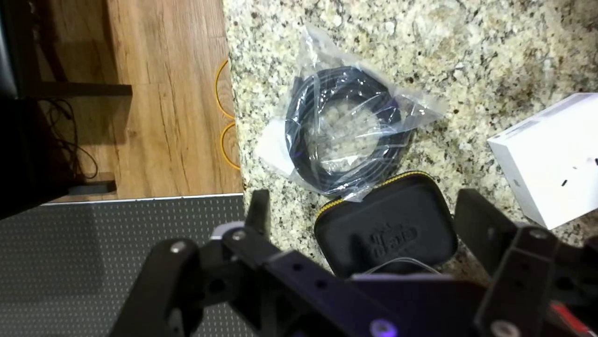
| depth at the granite counter at [410, 41] | 36.4 centimetres. |
| lens-to-spot at pixel [548, 290] distance | 8.4 centimetres. |
| the spot at pixel [459, 177] depth from viewpoint | 38.5 centimetres. |
| farther from lens, the spot at pixel [173, 220] or the spot at pixel [355, 219] | The spot at pixel [173, 220]. |
| the spot at pixel [308, 138] depth estimate | 38.4 centimetres. |
| estimated depth of the spot at pixel [476, 153] | 37.9 centimetres. |
| camera-to-spot at pixel [528, 219] distance | 38.7 centimetres. |
